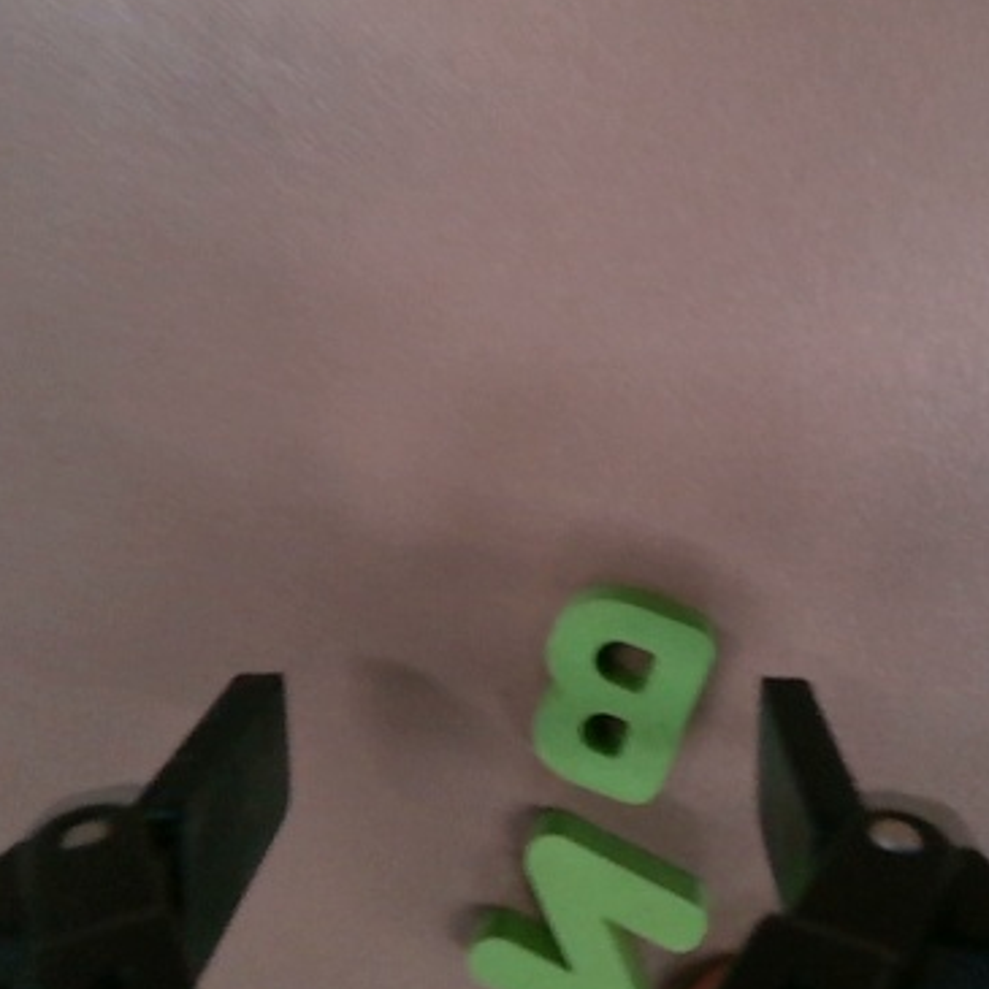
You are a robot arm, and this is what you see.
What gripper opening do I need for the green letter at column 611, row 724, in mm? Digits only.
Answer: 23
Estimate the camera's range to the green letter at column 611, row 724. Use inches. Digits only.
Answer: 6.7
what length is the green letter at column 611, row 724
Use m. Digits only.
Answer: 0.033
